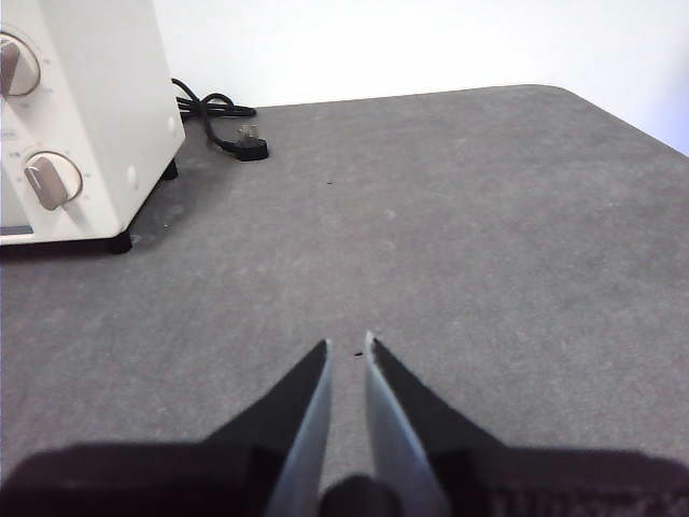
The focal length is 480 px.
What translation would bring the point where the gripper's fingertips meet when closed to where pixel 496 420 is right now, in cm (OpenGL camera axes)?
(7.4, -5.8, -11.7)

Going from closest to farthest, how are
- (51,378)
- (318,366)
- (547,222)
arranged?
(318,366), (51,378), (547,222)

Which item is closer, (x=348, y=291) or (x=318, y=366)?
(x=318, y=366)

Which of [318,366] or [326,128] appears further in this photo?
[326,128]

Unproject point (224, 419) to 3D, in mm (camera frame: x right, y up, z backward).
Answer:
(-68, -86, -258)

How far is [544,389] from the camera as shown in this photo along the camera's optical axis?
0.265 m

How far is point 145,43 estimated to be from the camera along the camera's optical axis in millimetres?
428

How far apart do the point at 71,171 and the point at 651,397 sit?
1.253ft

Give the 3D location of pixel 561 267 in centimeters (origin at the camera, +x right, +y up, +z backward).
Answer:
(15.2, -0.8, -35.6)

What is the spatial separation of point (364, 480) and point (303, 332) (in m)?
0.212

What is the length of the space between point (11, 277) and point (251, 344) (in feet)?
0.706

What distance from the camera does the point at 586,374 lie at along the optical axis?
0.895 ft

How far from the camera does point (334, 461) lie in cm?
23.5

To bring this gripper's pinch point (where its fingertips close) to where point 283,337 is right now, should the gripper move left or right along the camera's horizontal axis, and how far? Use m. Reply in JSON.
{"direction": "left", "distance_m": 0.044}

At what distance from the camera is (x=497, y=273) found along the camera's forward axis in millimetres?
355

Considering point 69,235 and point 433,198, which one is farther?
point 433,198

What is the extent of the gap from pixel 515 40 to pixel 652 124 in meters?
0.291

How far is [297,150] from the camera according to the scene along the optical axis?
57.6 cm

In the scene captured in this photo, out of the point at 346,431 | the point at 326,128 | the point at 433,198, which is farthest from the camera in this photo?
the point at 326,128

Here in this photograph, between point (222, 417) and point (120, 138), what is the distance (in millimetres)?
233

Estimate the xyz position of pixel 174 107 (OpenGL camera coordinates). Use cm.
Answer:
(-18.1, 15.2, -49.5)

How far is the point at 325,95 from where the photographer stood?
72.7cm

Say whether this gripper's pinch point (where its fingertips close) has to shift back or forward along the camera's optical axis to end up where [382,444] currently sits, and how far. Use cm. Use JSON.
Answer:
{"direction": "back", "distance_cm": 2.9}

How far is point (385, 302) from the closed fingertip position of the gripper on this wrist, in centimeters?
20.0

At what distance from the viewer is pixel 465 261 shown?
369 millimetres

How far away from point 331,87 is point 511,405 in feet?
1.905

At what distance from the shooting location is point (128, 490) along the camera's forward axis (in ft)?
0.170
